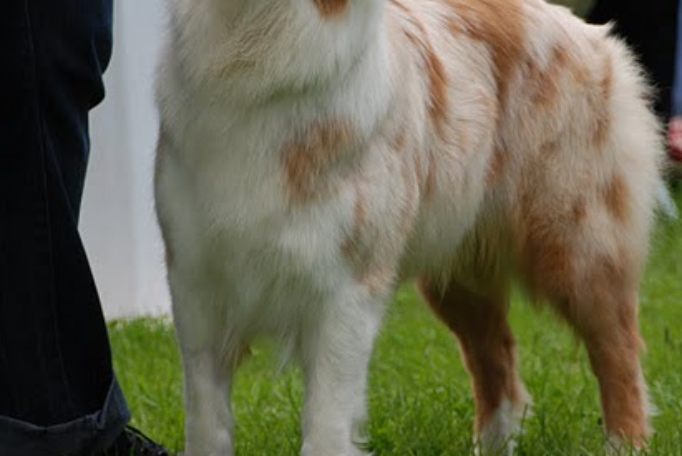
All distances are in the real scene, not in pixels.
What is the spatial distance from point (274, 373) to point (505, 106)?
0.80 metres

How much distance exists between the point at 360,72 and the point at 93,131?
10.6 feet

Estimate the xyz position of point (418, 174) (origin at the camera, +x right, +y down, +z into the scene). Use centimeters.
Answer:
(15, -10, 629)

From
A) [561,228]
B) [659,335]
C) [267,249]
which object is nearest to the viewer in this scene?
[267,249]

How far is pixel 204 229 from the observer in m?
5.93

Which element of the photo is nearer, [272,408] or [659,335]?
[272,408]

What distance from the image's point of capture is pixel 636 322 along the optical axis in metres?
7.24

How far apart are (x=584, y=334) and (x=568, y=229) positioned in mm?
281

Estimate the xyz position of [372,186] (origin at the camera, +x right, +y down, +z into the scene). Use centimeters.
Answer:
(6, -8, 599)

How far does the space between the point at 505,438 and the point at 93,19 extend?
176 cm

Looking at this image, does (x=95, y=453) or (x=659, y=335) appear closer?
(x=95, y=453)

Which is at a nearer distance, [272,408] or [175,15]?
[175,15]

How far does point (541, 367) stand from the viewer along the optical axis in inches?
333

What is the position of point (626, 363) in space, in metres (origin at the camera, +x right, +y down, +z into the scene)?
(0.62, 0.29, 7.11)

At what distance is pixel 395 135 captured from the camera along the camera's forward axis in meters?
6.11

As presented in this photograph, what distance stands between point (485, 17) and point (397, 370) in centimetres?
178

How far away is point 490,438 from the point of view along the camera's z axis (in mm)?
7311

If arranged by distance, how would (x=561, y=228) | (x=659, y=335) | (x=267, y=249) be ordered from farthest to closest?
(x=659, y=335), (x=561, y=228), (x=267, y=249)

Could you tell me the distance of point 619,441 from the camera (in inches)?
277

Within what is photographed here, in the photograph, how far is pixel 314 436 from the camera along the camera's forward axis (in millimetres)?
6082

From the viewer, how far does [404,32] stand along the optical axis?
6.44 meters

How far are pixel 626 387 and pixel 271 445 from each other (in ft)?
2.56

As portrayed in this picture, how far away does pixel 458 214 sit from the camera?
6.64 m
